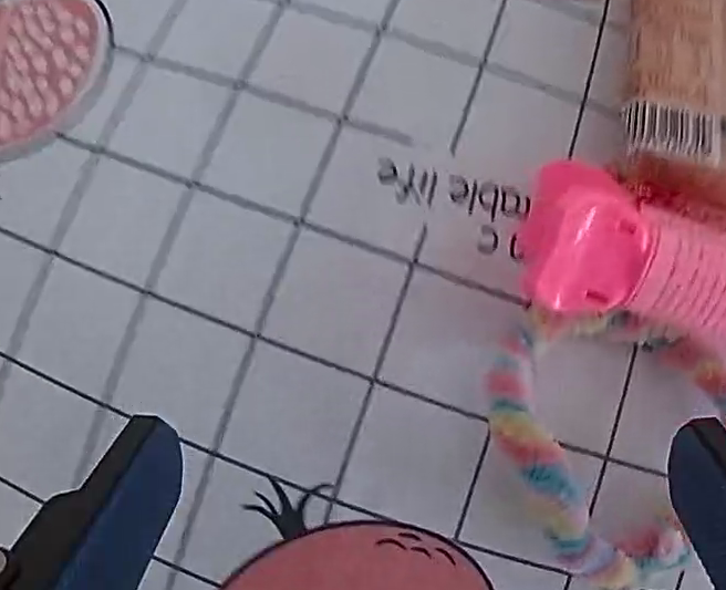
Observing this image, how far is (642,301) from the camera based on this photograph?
5.29 inches

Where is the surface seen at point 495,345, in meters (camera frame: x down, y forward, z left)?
(0.012, 0.156, -0.031)

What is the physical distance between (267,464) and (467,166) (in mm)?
86

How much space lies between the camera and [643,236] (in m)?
0.131

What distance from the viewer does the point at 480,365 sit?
0.510 ft

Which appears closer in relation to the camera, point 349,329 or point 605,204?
point 605,204

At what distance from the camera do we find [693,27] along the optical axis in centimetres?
14.8

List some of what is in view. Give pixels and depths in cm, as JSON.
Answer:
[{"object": "pink hair roller", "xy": [713, 283], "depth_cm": 13.2}, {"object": "gridded tablecloth", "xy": [226, 101], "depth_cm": 16.9}, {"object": "cracker packet", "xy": [691, 57], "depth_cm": 14.5}]

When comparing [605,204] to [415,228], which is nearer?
[605,204]

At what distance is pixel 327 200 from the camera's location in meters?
0.164

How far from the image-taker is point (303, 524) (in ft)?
0.485

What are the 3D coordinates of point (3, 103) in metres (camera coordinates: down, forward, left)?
(-0.052, 0.170, 0.104)

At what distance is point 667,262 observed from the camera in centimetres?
13.1

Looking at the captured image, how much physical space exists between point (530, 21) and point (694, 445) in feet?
0.418

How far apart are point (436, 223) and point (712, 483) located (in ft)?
0.303

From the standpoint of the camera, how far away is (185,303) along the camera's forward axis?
0.158m

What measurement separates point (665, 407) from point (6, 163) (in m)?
0.183

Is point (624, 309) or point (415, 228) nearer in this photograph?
point (624, 309)
